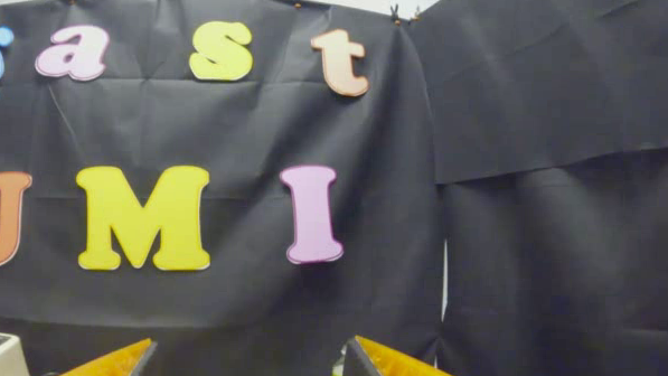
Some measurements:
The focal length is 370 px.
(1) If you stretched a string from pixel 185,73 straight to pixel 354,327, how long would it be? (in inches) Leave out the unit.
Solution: 42.0
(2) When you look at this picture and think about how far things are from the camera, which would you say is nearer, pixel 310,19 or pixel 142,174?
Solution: pixel 142,174
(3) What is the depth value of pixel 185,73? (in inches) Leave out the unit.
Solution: 40.0
